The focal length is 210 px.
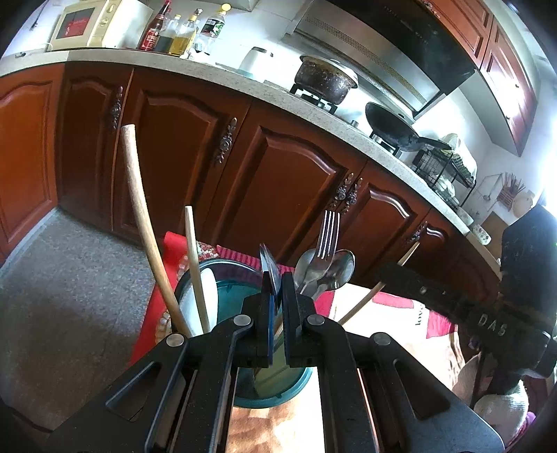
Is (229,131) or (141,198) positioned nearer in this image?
(141,198)

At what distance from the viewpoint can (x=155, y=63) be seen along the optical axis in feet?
1.324

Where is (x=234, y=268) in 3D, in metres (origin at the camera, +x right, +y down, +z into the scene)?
(-0.036, 0.035, 0.181)

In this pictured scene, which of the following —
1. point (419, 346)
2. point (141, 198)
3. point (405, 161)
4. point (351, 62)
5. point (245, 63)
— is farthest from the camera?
point (405, 161)

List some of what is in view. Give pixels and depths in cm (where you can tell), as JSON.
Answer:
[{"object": "metal spoon", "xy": [270, 265]}, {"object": "fork", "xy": [329, 233], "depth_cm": 18.7}, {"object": "teal utensil holder", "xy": [223, 296], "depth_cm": 18.4}]

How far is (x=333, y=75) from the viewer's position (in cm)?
59.9

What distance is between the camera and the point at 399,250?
2.815 feet

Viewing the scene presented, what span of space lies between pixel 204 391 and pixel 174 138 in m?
0.671

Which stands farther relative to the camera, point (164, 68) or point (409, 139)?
point (409, 139)

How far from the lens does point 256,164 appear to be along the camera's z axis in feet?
2.065

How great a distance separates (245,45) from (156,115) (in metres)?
0.690

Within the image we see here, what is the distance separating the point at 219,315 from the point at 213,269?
46mm

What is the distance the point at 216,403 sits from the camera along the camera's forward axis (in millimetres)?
41

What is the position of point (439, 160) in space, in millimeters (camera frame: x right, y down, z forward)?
(1030, -422, 1005)

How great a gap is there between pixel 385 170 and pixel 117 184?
959 mm

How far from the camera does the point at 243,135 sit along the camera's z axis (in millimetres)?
573

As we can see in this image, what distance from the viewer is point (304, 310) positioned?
92 millimetres

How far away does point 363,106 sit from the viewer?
39.34 inches
